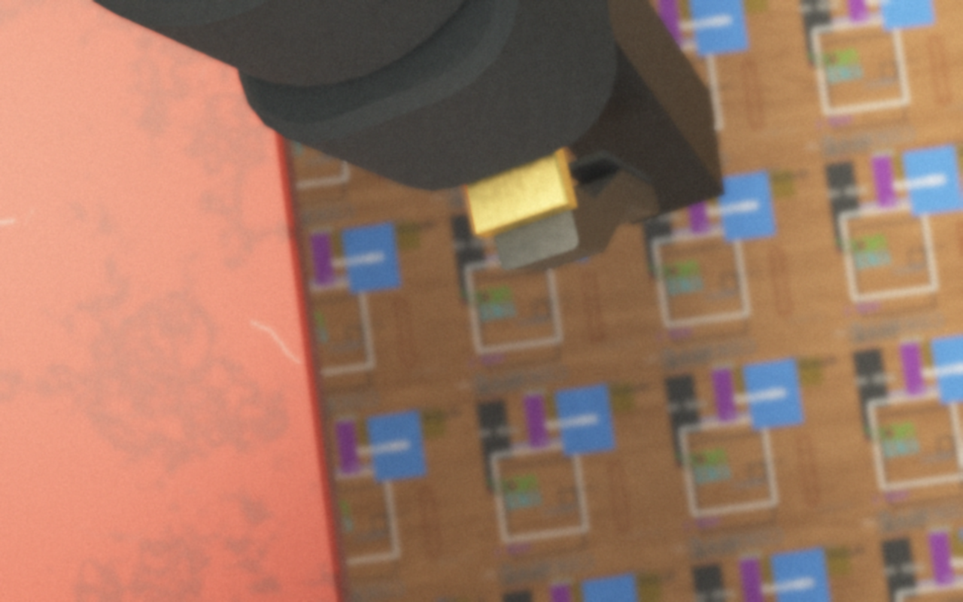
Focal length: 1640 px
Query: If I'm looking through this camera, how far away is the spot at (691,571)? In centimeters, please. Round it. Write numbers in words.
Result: one hundred thirty-one centimetres
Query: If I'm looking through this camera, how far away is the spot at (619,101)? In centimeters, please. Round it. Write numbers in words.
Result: thirty-nine centimetres
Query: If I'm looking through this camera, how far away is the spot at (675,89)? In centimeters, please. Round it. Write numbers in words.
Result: forty-one centimetres
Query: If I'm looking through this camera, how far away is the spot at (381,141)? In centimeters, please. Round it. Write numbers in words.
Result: twenty-nine centimetres
